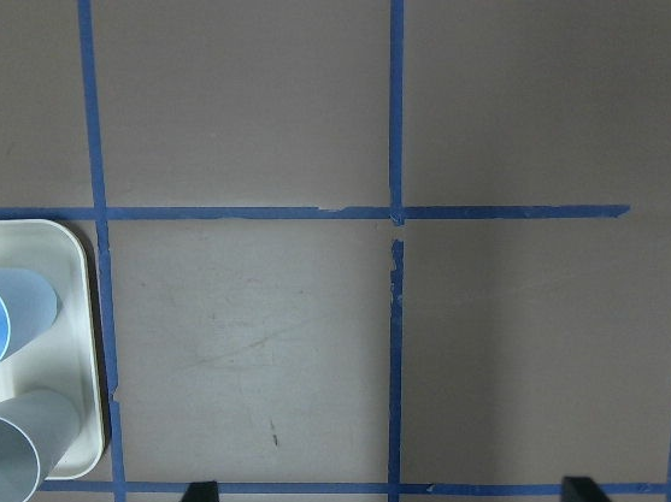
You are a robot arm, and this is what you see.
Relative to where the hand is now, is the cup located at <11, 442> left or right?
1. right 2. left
2
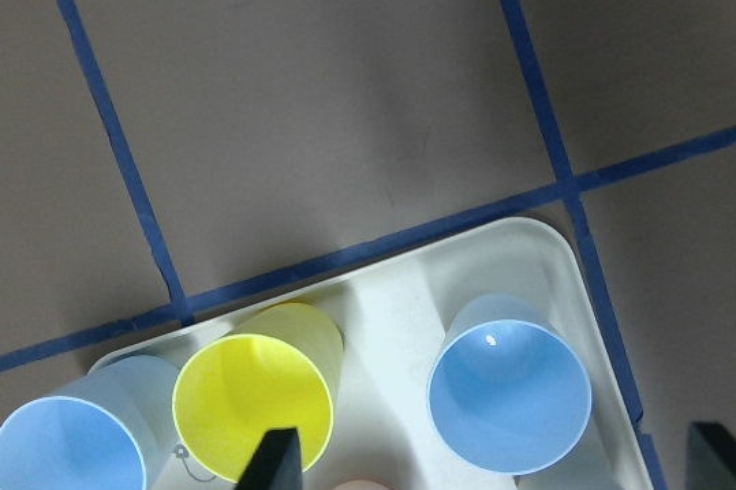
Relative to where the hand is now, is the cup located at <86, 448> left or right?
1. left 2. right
1
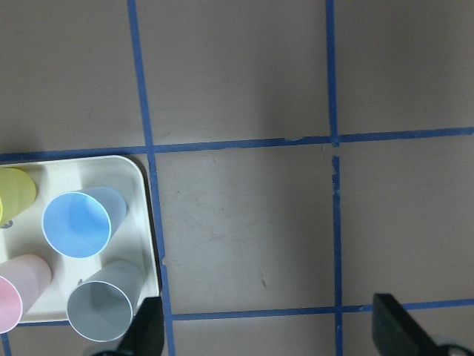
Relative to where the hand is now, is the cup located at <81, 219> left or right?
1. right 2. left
2
